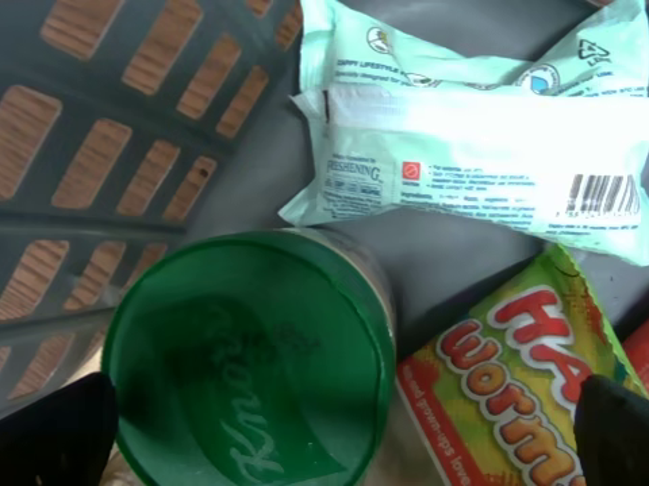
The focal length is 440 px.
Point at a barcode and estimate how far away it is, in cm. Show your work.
Pixel: (603, 195)
Endpoints: (569, 195), (637, 195)
Apparent size = 637 - 569 = 68 px
Real size ≈ 1.9 cm
Distance = focal length · real size / apparent size = 440 · 1.9 / 68 = 12.3 cm
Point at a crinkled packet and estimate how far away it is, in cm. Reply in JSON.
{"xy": [490, 382], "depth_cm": 12.4}
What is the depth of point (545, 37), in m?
0.14
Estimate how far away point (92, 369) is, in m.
0.17
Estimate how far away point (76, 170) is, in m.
0.11
